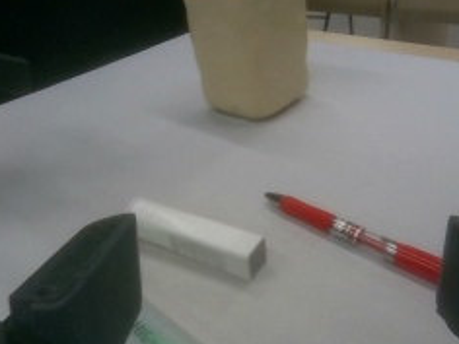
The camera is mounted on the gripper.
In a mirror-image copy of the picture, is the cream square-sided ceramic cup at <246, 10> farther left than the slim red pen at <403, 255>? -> no
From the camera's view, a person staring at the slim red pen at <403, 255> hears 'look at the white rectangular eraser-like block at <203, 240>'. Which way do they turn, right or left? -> left
